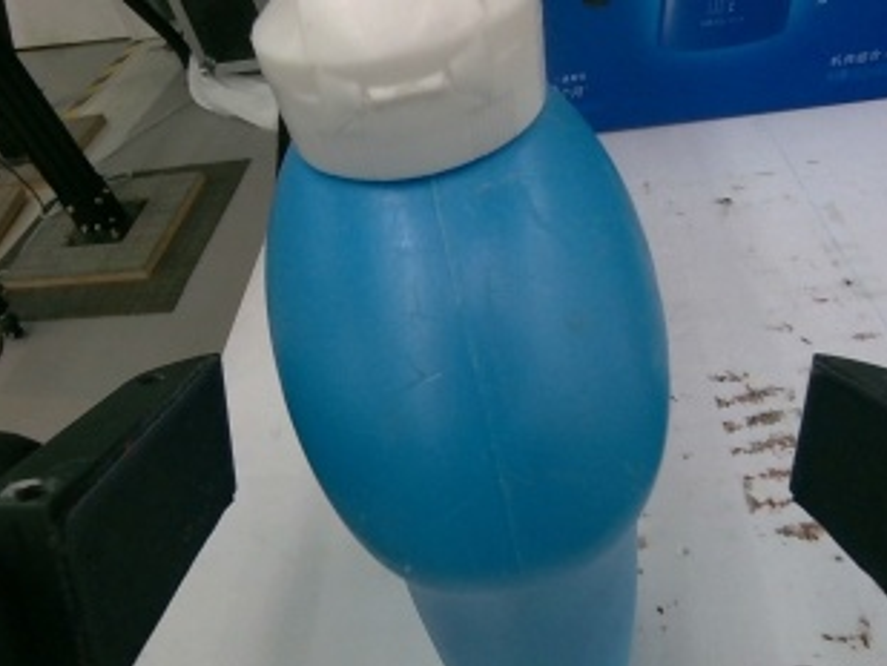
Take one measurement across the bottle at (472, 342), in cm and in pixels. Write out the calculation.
Real span ~ 4.8 cm
Opposite edges: (275, 354), (664, 332)
Span in the image = sqrt((664 - 275)**2 + (354 - 332)**2) = 390 px
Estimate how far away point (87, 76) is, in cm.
241.0
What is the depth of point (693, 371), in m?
0.258
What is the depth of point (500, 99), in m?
0.066
